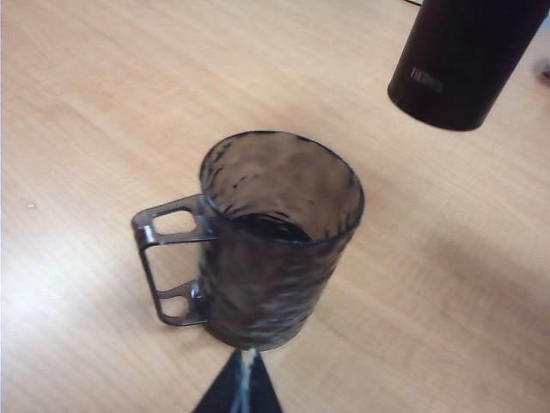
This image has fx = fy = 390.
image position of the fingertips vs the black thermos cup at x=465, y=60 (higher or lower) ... lower
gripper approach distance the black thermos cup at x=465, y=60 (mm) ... 149
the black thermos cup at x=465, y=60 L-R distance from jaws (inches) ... 4 to the right
